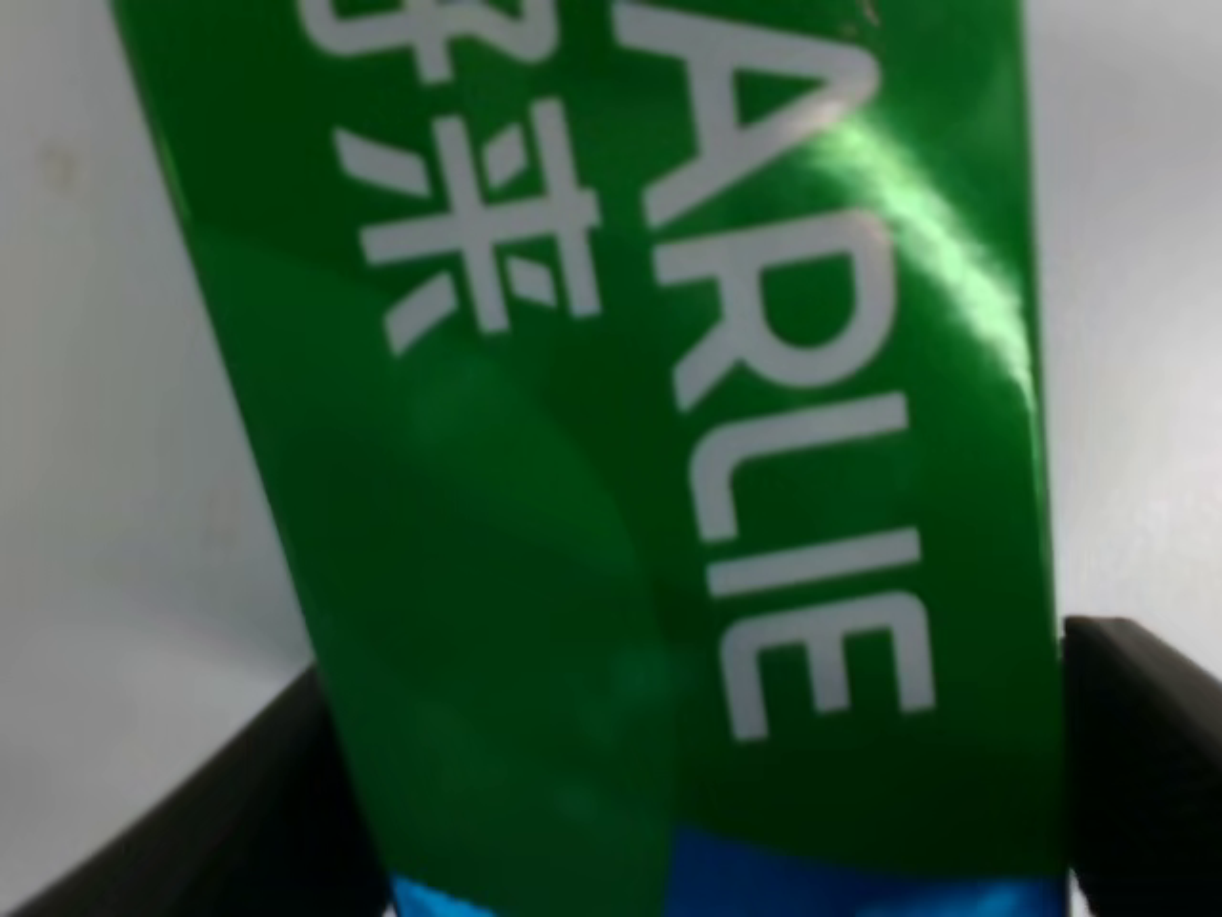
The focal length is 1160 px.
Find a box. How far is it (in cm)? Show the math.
Location: (632, 480)
Edges: (256, 458), (1043, 458)
Span in the image = 1043 - 256 = 787 px
Actual span ≈ 5.7 cm
Depth = focal length * actual span / span in the image = 1160 * 5.7 / 787 = 8.4 cm
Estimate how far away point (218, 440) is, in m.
0.128
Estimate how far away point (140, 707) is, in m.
0.137
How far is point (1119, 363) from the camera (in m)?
0.136
